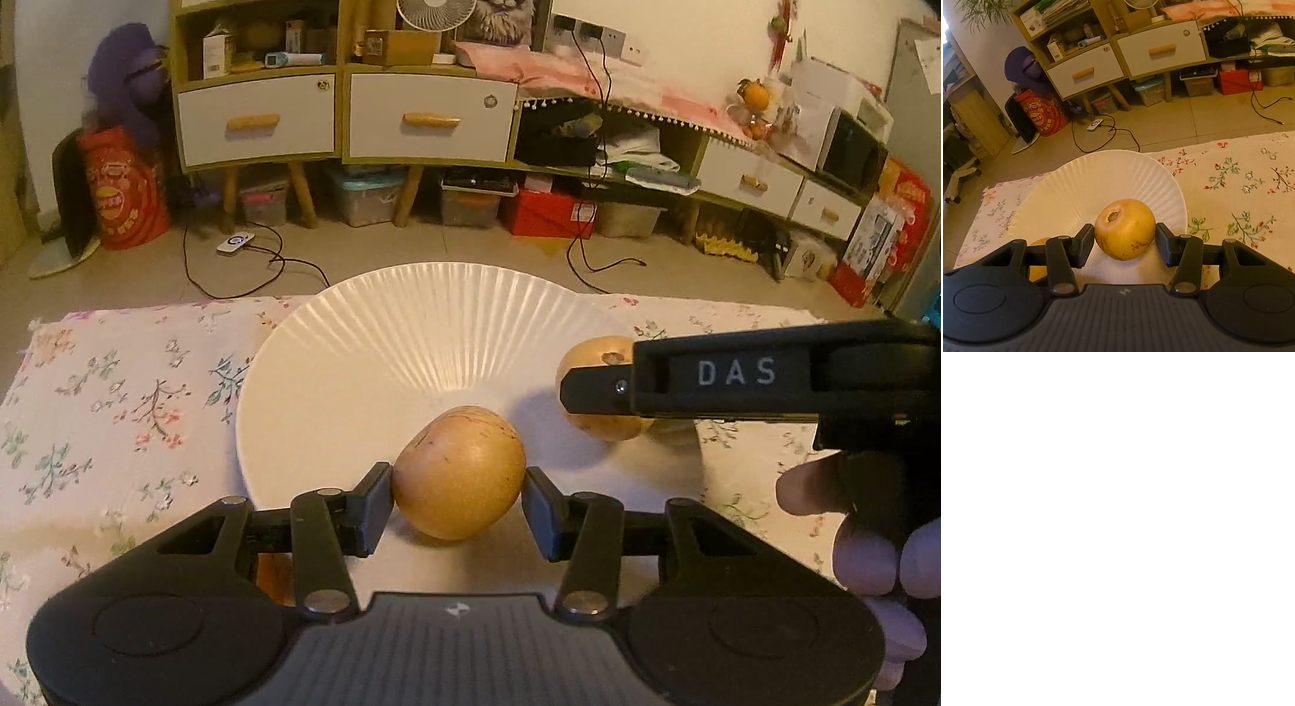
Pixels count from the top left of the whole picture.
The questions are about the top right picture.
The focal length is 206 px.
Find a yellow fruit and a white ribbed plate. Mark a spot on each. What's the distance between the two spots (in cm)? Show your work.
Yellow fruit: at (1126, 225), depth ≈ 13.5 cm
White ribbed plate: at (1103, 174), depth ≈ 24.9 cm
Difference in the image plane ≈ 4.6 cm
Depth difference = 24.9 - 13.5 = 11.4 cm
Straight-line distance = sqrt(difference in the image plane^2 + depth difference^2) = sqrt(4.6^2 + 11.4^2) = 12.3 cm
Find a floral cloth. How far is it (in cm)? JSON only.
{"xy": [1263, 186], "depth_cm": 18.0}
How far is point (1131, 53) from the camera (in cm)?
78.2
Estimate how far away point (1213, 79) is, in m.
0.88
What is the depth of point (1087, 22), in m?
0.80
